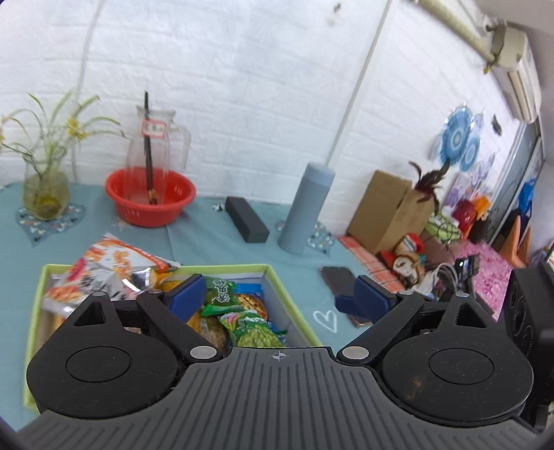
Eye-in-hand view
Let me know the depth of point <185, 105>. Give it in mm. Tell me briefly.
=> The camera is separated from point <185, 105> by 493 mm.
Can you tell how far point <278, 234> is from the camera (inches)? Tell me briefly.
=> From where the picture was taken, point <278, 234> is about 23.4 in away.
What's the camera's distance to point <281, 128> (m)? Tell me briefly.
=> Point <281, 128> lies at roughly 0.622 m from the camera.
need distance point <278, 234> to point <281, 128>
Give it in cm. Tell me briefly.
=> Point <278, 234> and point <281, 128> sit about 26.4 cm from each other.
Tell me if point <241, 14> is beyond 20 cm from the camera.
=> Yes.
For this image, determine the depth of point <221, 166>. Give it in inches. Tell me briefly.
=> The depth of point <221, 166> is 24.1 in.
